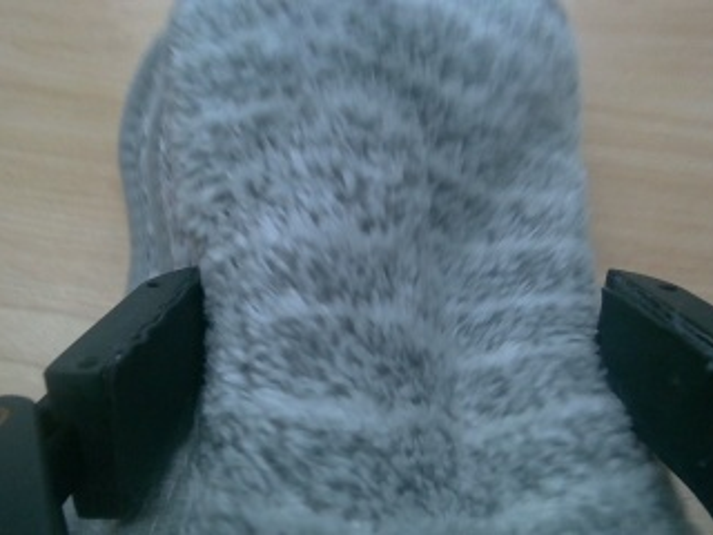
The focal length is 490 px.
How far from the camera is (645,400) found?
8.0 cm

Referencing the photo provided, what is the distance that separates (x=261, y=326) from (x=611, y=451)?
0.207ft

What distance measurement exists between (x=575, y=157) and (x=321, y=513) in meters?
0.094

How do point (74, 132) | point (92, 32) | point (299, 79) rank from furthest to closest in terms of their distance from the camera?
point (92, 32) → point (74, 132) → point (299, 79)

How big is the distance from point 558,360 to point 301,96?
0.071 m

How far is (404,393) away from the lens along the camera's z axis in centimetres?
8.2

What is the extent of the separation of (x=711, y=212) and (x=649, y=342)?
0.261ft

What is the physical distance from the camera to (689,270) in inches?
4.87

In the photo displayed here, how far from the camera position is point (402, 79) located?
0.097 m

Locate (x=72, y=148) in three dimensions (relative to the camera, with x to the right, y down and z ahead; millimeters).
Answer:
(-87, -37, 148)

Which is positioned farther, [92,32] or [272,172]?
[92,32]

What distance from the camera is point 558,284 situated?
97 millimetres

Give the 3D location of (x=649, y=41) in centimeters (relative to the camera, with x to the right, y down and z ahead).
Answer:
(10.3, -8.0, 16.8)

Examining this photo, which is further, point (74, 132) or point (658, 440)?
point (74, 132)

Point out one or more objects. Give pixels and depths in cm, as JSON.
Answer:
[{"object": "fuzzy grey knitted slipper", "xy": [379, 277], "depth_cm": 8.7}]

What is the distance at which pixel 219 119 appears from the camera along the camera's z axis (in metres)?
0.095

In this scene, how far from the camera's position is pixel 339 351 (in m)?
0.081

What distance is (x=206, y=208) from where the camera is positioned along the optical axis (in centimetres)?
9.1
